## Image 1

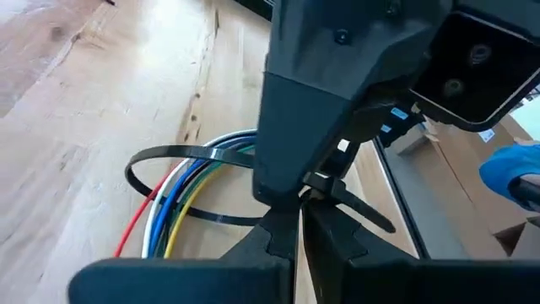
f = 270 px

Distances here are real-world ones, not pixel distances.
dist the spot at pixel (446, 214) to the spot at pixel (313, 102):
2785 millimeters
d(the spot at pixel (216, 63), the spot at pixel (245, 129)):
83 millimeters
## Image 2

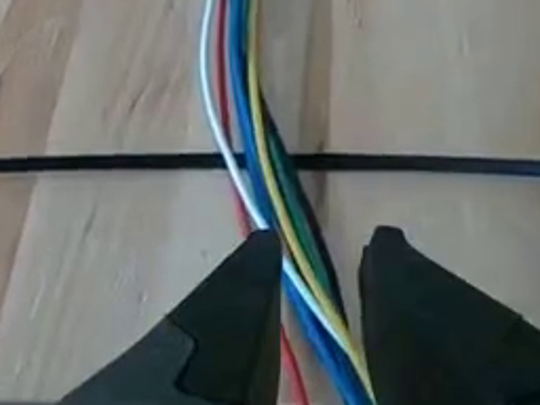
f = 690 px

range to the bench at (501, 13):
218 millimeters
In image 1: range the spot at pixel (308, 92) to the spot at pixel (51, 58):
176 millimeters
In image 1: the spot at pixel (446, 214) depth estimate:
2360 millimeters
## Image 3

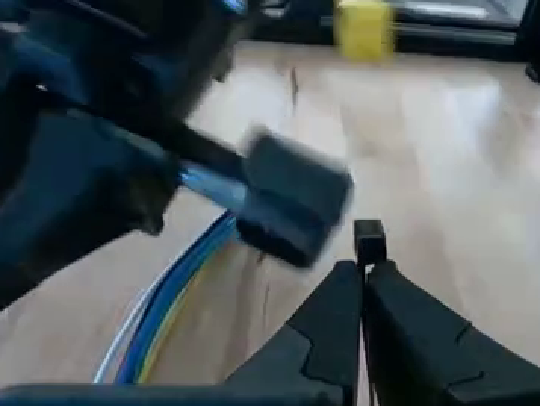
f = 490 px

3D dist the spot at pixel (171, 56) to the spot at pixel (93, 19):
22 millimeters
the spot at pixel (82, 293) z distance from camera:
203 millimeters
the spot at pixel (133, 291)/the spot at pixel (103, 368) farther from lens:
The spot at pixel (133, 291)
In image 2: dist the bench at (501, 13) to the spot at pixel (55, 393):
174 millimeters
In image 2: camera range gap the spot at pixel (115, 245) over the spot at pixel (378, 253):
93 millimeters
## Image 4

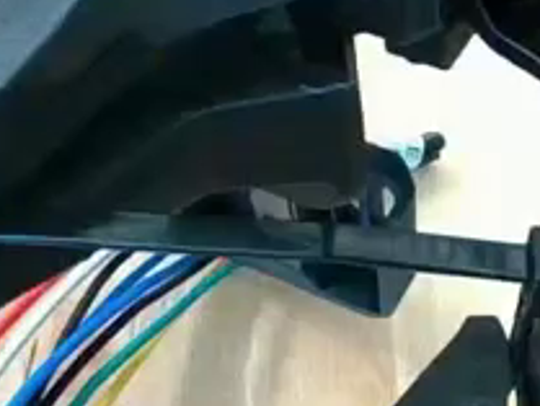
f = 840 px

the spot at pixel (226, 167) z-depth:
125 millimeters
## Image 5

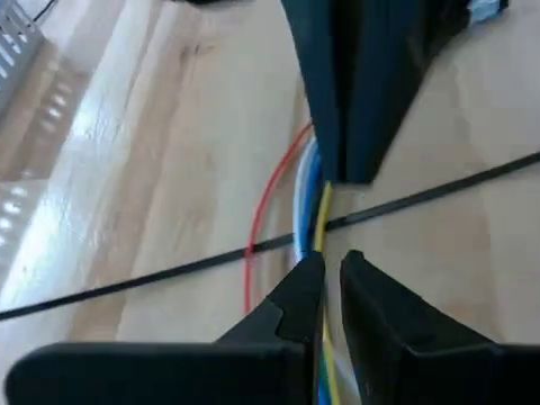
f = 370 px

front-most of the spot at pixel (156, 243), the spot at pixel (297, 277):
The spot at pixel (297, 277)
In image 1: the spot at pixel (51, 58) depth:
169 millimeters
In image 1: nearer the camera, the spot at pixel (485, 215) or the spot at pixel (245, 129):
The spot at pixel (245, 129)
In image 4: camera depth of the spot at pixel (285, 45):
124 millimeters
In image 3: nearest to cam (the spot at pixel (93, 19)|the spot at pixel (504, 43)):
The spot at pixel (93, 19)
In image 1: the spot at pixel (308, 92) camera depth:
84 millimeters
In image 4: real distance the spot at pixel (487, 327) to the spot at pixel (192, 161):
47 millimeters
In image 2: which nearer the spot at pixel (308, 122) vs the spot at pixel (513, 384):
The spot at pixel (513, 384)
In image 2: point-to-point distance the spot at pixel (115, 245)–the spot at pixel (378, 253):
110 millimeters
